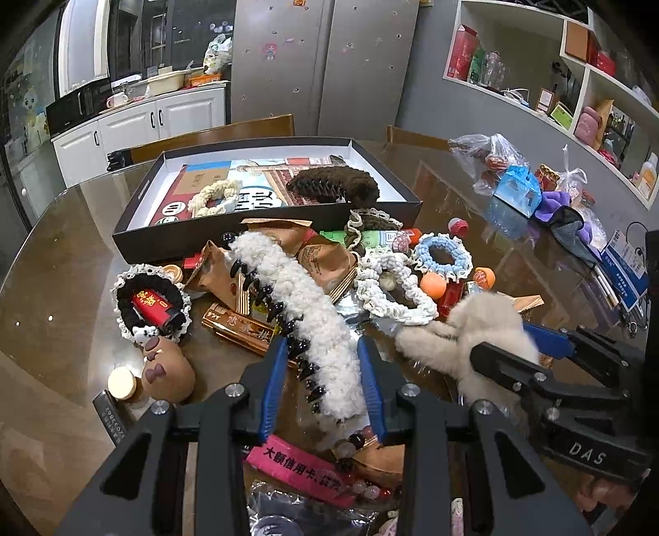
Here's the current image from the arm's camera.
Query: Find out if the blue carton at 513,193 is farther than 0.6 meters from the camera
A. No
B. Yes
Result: A
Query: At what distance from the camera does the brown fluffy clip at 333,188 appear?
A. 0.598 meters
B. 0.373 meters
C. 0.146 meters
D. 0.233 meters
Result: D
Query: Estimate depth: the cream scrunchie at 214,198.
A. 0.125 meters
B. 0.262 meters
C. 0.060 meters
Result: B
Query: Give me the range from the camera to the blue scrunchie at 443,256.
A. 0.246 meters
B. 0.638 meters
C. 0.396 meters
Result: A
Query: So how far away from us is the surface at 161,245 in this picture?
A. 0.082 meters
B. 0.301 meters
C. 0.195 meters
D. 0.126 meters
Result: C
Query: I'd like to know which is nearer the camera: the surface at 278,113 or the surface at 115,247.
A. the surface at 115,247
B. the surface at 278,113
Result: A
